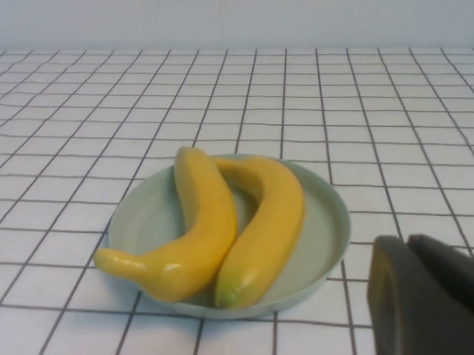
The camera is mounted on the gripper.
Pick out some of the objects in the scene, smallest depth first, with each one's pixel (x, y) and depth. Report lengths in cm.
yellow banana: [181, 268]; 29.2 cm
yellow banana: [261, 252]; 30.7 cm
light green plate: [150, 216]; 41.0 cm

